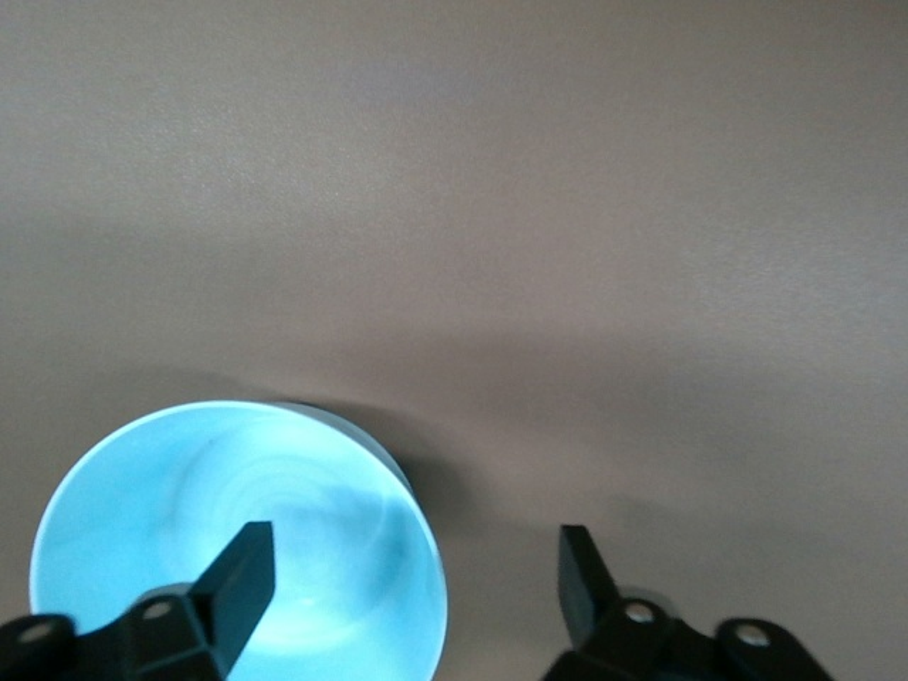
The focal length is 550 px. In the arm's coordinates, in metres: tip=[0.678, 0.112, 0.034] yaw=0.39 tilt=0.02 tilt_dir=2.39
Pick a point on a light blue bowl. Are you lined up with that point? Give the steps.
Light blue bowl: pixel (146, 510)
Going straight down, the gripper lands at: (427, 499)
Offset right in the picture: about -0.093 m
Offset up in the picture: about 0.003 m
Picture right, in the arm's axes = (cos(yaw), sin(yaw)) = (cos(0.39), sin(0.39)) = (0.925, 0.380)
Picture up, in the arm's axes = (-sin(yaw), cos(yaw)) = (-0.380, 0.925)
Move = offset right * picture right + offset up * picture up = -0.093 * (0.925, 0.380) + 0.003 * (-0.380, 0.925) = (-0.087, -0.033) m
New position = tip + move = (0.678, 0.112) + (-0.087, -0.033) = (0.591, 0.079) m
Length of the move = sqrt((-0.087)^2 + (-0.033)^2) = 0.093 m
Lined up (within 0.02 m)? 0.093 >= 0.02, so no
